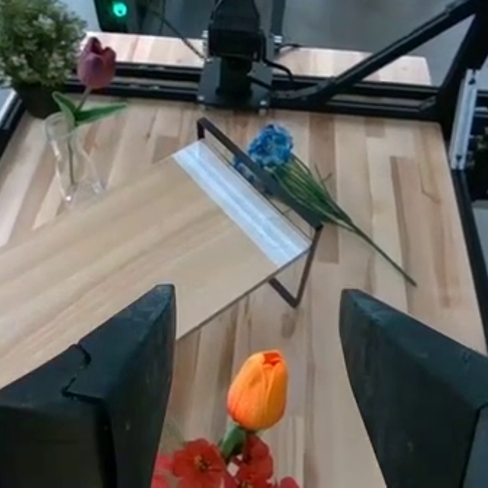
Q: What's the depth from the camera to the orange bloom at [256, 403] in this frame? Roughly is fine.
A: 28 centimeters
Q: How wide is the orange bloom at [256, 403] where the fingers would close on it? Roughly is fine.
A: 3 centimeters
